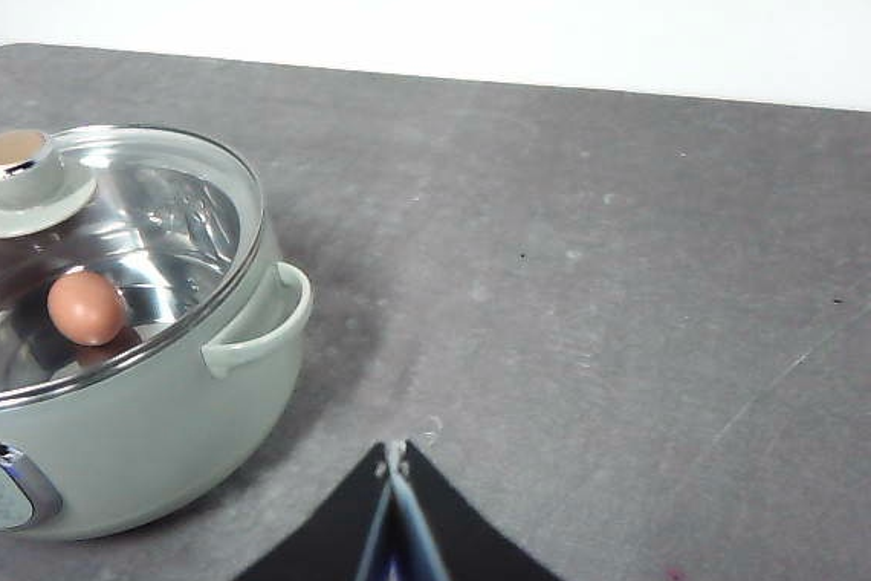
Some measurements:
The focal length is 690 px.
Input: For the brown-orange egg seen at column 86, row 308 and the pot seen at column 124, row 405, which is farther from the camera? Reply in plain English.
Output: Of the brown-orange egg seen at column 86, row 308 and the pot seen at column 124, row 405, the one sitting further away is the brown-orange egg.
Input: open gripper how much for the brown-orange egg seen at column 86, row 308? In centimeters, please. Reply in plain English.
Output: In reality, the brown-orange egg seen at column 86, row 308 is 4.8 cm wide.
